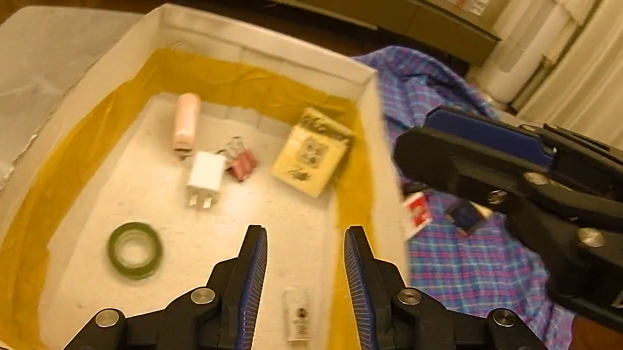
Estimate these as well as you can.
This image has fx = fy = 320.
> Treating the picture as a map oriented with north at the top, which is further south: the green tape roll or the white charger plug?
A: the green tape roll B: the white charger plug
A
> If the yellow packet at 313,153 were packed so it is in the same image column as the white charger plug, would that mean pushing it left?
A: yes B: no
A
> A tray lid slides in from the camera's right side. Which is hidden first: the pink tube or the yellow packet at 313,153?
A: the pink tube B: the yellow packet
B
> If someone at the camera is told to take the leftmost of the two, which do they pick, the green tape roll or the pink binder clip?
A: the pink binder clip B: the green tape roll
B
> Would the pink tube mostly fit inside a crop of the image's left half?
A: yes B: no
A
